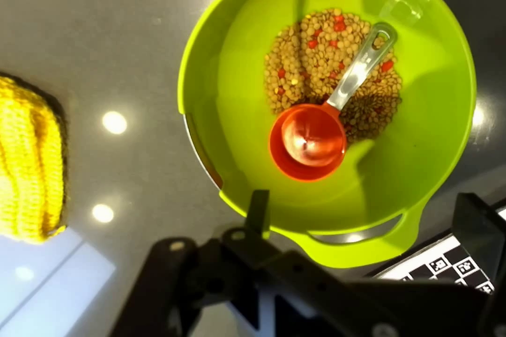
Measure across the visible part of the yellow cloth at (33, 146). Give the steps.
Real size ≈ 16.6 cm
Opposite edges: (33, 85), (33, 243)
Size in pixels = 243 - 85 = 158 px
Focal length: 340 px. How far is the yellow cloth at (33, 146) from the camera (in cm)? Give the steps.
Depth = focal length × real size / size in pixels = 340 × 16.6 / 158 = 35.7 cm
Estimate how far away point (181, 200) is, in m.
0.360
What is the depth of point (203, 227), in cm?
37.3
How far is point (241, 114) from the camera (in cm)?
28.4
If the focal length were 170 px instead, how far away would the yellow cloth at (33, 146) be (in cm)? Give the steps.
Depth = focal length × real size / size in pixels = 170 × 16.6 / 158 = 17.9 cm
